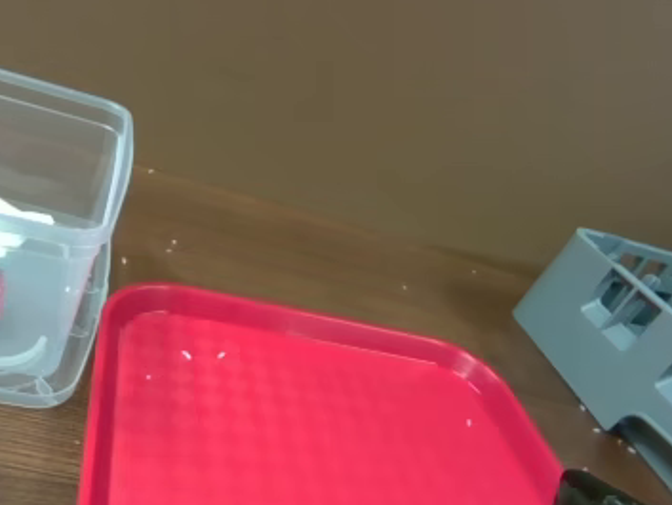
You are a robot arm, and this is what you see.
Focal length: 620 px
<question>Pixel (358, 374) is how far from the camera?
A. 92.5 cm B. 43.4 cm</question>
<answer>B.</answer>
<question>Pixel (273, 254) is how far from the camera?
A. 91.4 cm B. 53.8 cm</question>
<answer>B.</answer>
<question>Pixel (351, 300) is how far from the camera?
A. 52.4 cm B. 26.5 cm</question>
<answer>A.</answer>
